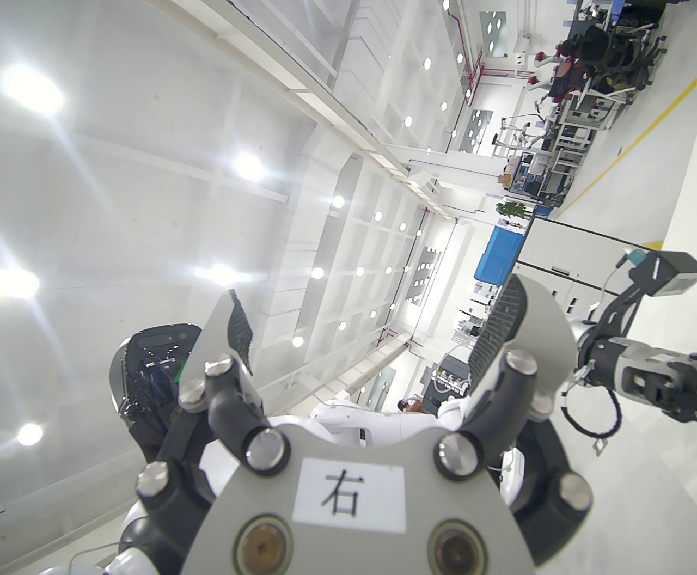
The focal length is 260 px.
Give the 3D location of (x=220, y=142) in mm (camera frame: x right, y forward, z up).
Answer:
(-1660, 3170, 1636)

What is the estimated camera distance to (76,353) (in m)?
2.670

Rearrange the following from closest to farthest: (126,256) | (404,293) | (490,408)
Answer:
(490,408)
(126,256)
(404,293)

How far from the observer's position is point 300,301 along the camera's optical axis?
481.5 centimetres

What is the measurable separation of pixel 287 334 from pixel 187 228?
2507 millimetres

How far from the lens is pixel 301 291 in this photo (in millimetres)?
4773

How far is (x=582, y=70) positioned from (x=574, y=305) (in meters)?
4.013

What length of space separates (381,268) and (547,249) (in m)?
4.880

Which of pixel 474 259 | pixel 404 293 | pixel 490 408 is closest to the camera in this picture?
pixel 490 408

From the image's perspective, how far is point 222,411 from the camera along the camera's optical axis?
0.226ft

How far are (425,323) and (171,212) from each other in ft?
21.121

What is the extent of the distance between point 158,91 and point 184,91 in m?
0.278

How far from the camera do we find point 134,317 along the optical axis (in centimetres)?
305.5

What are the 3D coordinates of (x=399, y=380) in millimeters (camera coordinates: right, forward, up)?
(1307, 6991, -2910)

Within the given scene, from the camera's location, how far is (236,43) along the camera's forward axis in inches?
103.77

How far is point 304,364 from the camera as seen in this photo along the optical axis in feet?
17.789

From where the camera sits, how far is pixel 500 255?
80.42 inches

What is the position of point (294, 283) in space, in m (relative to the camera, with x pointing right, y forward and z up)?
(-1.010, 4.577, -0.179)

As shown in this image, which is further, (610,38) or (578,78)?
(578,78)

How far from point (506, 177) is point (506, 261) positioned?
476.3 cm

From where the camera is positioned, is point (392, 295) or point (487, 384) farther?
point (392, 295)

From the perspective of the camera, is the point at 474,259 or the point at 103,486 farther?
the point at 474,259

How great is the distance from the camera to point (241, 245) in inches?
151.76
